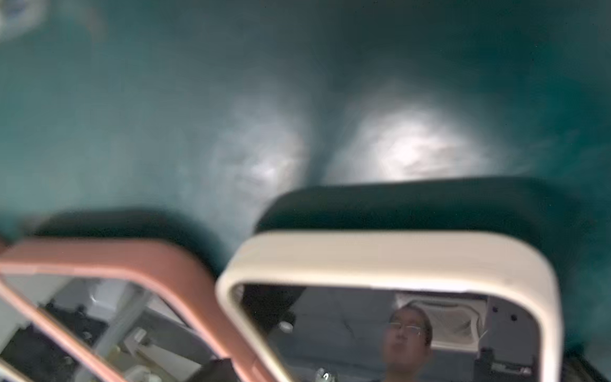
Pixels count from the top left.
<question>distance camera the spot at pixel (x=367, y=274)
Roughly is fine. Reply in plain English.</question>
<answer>The spot at pixel (x=367, y=274) is at a depth of 7 centimeters.</answer>
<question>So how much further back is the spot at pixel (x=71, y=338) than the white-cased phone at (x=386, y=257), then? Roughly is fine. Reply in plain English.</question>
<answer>Relative to the camera, the spot at pixel (x=71, y=338) is deeper than the white-cased phone at (x=386, y=257) by 8 centimeters.</answer>
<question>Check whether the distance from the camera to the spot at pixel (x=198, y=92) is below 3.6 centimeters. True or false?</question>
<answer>false</answer>
